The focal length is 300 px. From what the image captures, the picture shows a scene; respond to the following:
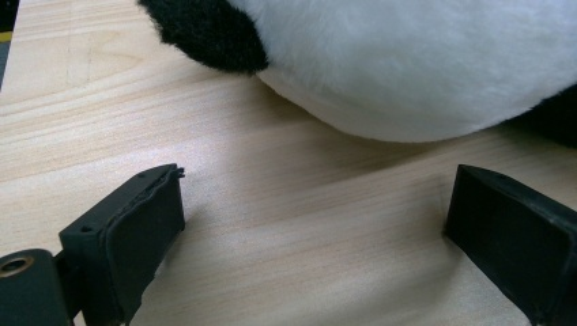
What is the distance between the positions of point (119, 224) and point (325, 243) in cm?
6.2

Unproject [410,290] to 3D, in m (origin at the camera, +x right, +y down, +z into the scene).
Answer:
(0.038, 0.039, 0.091)

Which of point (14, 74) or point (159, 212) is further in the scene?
point (14, 74)

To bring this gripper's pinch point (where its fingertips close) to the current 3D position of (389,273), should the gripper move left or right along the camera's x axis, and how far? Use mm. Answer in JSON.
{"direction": "right", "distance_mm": 23}

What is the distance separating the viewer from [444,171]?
0.359 ft

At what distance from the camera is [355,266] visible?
9.4 centimetres

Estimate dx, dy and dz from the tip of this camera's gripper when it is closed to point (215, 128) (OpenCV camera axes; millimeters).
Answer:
(-39, -21, 5)

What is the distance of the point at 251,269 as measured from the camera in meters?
0.094

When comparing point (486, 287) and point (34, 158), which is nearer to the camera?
point (486, 287)

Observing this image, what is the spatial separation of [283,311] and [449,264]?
0.055 m

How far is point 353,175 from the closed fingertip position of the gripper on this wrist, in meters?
0.015

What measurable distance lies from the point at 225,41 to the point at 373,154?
2.76 inches

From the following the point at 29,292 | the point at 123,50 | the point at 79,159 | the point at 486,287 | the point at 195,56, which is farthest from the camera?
the point at 123,50

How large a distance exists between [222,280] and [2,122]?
113 mm

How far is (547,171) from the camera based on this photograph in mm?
109

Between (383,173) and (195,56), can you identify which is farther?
(383,173)

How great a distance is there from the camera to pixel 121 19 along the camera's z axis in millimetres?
148

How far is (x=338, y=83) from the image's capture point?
0.211ft

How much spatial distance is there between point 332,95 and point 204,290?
0.070 m

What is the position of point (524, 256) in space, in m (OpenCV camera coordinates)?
(0.052, 0.020, 0.064)

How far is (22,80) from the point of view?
13.0cm

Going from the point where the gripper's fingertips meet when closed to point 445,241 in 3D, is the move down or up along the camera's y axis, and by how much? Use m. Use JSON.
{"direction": "down", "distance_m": 0.019}

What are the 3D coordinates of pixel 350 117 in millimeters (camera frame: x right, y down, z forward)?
(16, -12, 75)

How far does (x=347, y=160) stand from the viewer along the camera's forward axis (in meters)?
0.112

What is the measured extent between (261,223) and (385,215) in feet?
0.140

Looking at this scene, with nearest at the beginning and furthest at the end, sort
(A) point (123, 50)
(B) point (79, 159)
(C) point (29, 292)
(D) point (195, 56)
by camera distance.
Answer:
(C) point (29, 292) < (D) point (195, 56) < (B) point (79, 159) < (A) point (123, 50)

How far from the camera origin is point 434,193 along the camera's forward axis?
0.106m
